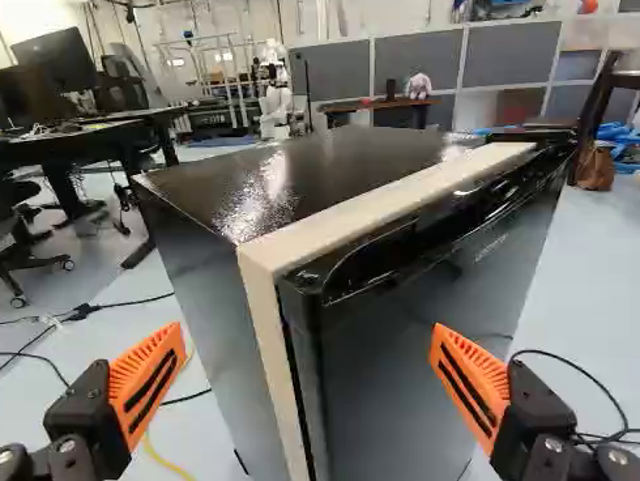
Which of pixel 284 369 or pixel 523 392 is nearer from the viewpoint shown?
pixel 523 392

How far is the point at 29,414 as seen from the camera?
951 mm

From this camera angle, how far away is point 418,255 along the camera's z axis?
247 mm

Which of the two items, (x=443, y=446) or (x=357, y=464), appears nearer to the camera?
(x=357, y=464)

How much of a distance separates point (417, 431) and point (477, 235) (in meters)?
0.259

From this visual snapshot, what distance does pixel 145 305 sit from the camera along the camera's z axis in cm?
148.3

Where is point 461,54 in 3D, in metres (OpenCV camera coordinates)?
(1.363, -1.786, 3.205)

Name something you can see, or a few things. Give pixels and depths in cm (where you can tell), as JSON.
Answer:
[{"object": "side wall", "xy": [210, 345]}, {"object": "pale strip", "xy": [274, 370], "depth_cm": 26.9}, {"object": "black door", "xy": [401, 386], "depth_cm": 30.1}]

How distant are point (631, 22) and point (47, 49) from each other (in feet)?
15.124

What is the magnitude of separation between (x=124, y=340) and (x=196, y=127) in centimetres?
462.1

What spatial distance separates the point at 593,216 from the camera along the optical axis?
2.076m

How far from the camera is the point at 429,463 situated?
467mm

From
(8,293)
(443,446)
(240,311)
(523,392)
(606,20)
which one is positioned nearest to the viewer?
(523,392)

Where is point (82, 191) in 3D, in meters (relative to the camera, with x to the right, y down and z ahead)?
(-2.549, -0.521, 3.286)

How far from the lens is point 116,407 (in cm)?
11.0

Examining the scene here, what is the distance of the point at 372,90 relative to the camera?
10.795ft

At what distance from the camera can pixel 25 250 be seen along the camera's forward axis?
1992mm

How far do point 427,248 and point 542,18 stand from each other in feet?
13.178
